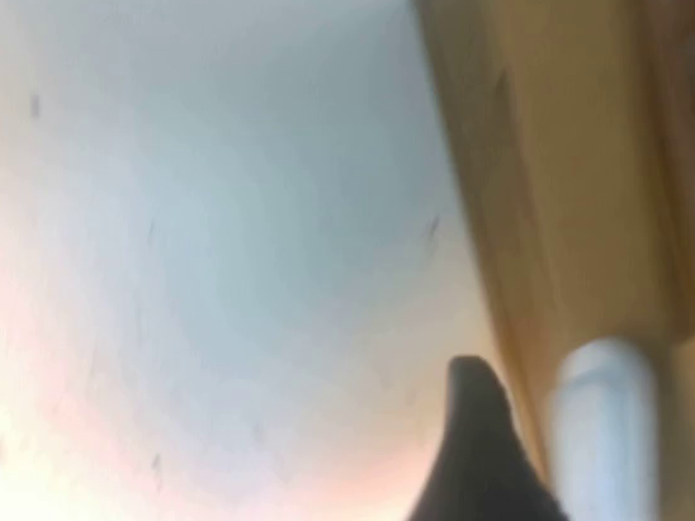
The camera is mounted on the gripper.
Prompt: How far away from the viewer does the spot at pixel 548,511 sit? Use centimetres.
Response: 7.1

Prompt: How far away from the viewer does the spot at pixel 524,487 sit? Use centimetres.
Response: 7.8

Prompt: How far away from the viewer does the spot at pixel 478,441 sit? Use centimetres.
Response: 8.7

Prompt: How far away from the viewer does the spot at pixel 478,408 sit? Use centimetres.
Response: 9.5

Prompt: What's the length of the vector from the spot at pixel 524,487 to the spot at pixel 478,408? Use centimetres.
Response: 1.8

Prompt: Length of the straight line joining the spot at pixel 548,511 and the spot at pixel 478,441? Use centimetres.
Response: 1.6

